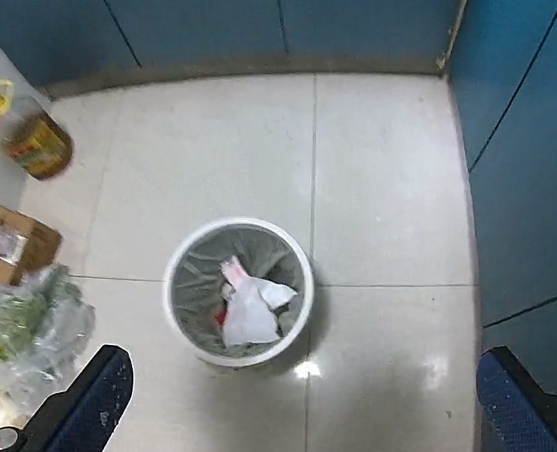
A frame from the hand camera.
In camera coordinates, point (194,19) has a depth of ninety centimetres.
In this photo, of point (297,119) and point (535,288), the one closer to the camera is point (535,288).
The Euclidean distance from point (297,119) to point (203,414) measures seventy-six centimetres.
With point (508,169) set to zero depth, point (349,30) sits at twenty-nine centimetres.
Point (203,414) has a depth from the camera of eighty-four centimetres.
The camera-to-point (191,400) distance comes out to eighty-five centimetres.
